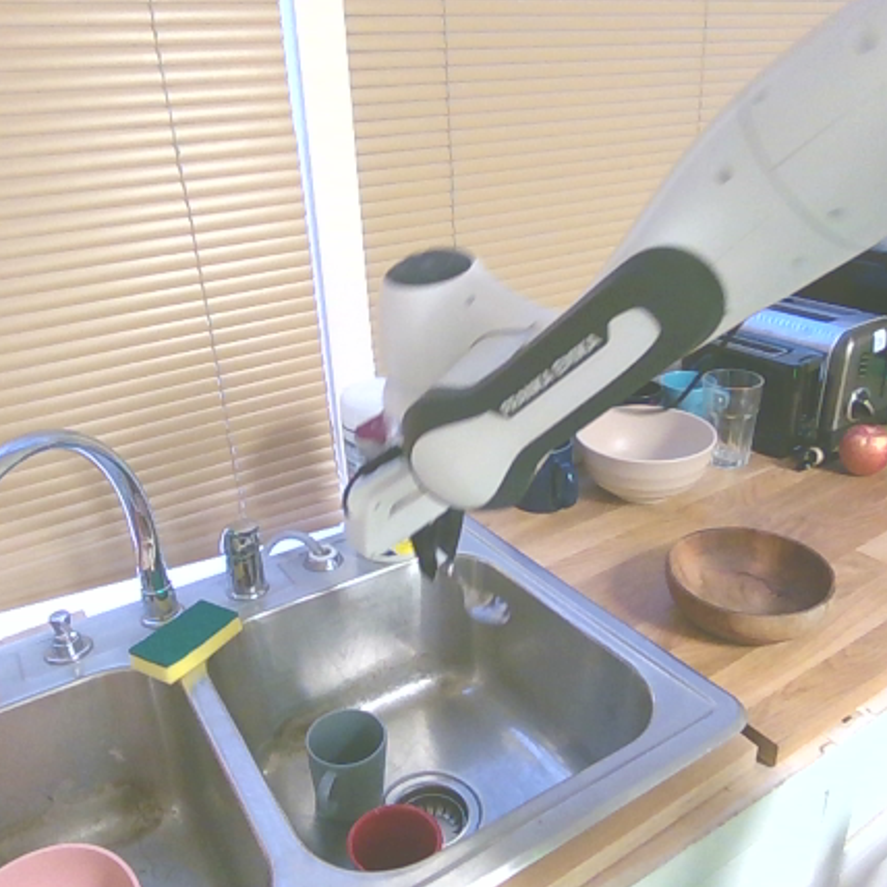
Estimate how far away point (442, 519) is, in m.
0.803
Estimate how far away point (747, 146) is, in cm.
42.0
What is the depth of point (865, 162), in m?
0.380
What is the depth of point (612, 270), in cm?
46.6
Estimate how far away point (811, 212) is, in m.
0.404
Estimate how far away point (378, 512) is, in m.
0.699
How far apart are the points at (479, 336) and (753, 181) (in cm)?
24.5
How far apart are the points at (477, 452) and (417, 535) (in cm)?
28.1
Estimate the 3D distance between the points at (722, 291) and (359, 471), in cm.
34.5
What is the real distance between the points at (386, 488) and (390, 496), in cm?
1.1
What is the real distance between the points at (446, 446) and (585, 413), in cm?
10.0
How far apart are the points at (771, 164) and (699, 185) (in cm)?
4.2
